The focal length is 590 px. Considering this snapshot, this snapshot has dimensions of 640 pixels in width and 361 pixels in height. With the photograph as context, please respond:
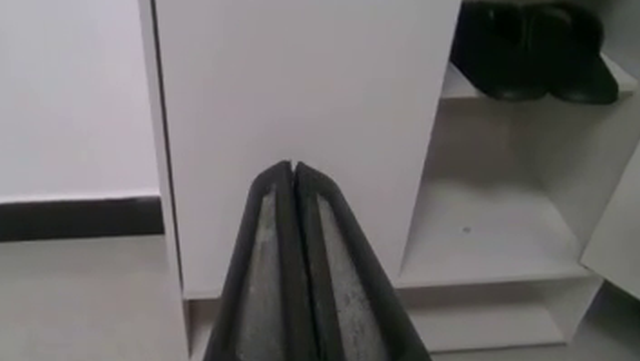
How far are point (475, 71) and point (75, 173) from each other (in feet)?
1.459

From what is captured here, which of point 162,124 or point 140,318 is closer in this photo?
point 162,124

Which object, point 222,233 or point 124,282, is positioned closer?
point 222,233

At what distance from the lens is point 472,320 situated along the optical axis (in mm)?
679

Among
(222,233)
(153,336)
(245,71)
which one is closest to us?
(245,71)

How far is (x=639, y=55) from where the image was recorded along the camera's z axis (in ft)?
1.754

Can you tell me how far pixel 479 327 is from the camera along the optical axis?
26.60 inches

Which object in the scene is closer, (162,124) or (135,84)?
(162,124)

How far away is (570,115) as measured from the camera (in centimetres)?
63.0

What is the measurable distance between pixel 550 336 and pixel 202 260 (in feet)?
1.348

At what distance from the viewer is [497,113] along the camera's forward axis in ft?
2.398

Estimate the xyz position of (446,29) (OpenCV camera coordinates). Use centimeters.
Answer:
(8.2, -10.0, 41.4)

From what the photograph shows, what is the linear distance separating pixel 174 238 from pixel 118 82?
0.227m

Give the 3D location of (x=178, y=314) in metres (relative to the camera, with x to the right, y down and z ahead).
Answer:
(-0.132, 0.124, 0.531)

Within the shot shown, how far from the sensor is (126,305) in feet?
2.105

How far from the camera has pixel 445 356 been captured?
0.658 m

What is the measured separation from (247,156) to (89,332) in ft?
1.037

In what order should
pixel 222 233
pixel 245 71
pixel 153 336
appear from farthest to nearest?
1. pixel 153 336
2. pixel 222 233
3. pixel 245 71

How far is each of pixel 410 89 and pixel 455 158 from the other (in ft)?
0.958

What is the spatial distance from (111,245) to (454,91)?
44.1 centimetres

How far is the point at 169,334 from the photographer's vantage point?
622mm

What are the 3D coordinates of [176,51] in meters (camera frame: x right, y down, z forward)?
(-0.094, -0.083, 0.380)

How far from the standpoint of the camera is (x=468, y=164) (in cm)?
70.4
